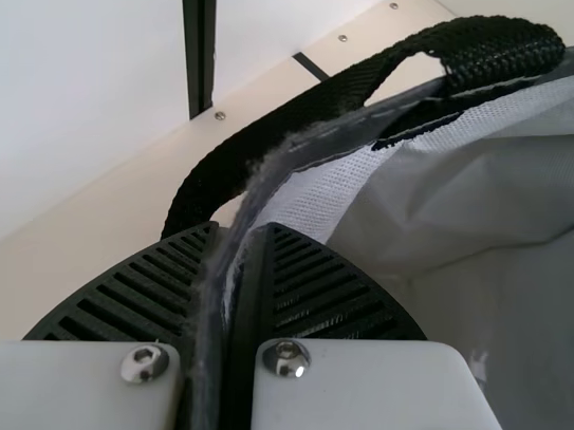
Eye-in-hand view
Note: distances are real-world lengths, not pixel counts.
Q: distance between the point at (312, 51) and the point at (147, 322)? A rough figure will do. About 61 cm, straight-line.
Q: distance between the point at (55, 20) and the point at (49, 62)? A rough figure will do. About 4 cm, straight-line.
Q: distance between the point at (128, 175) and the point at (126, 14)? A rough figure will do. About 21 cm, straight-line.
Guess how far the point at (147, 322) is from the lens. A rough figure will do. Roughly 8 cm from the viewpoint.
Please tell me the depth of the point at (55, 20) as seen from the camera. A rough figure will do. About 29 cm.
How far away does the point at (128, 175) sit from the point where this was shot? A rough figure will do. Somewhere near 49 cm.
